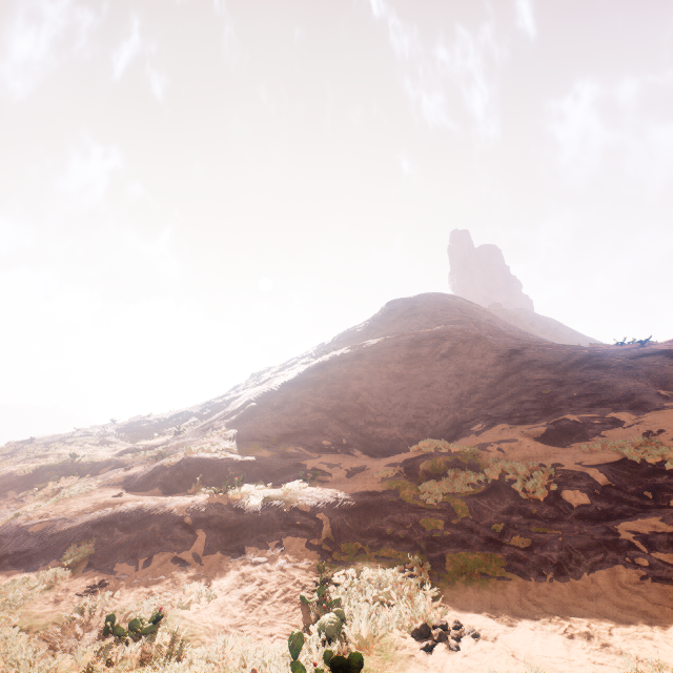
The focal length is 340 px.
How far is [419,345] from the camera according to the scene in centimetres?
1942

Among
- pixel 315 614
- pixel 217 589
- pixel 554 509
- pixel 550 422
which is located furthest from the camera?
pixel 550 422

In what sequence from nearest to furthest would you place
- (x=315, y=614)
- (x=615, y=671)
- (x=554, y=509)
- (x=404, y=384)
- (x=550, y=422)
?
(x=615, y=671) → (x=315, y=614) → (x=554, y=509) → (x=550, y=422) → (x=404, y=384)

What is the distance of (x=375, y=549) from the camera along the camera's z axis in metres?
6.85

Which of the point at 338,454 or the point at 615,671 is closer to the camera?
the point at 615,671

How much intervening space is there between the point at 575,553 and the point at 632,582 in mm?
751

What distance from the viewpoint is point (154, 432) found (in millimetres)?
28453

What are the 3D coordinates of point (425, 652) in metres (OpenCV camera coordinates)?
(1.10, 3.92, 4.18)

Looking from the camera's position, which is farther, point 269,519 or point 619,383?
point 619,383

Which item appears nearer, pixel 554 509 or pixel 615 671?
pixel 615 671

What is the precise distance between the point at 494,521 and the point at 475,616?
246 centimetres

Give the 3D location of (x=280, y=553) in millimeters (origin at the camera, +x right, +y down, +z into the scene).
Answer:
(-1185, 4575, 7090)

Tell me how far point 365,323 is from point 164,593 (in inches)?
1277

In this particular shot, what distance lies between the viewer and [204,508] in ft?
29.3

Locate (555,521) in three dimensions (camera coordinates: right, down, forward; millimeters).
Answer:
(4342, 3655, 6664)

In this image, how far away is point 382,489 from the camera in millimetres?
8617

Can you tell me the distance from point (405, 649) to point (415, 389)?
13.3 metres

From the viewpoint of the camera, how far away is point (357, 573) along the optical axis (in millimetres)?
6148

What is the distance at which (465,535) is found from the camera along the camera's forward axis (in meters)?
6.73

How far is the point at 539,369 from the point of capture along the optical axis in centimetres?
1505

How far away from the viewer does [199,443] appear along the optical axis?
14.9 m

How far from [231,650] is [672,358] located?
17358 millimetres

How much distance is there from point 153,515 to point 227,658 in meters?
6.02
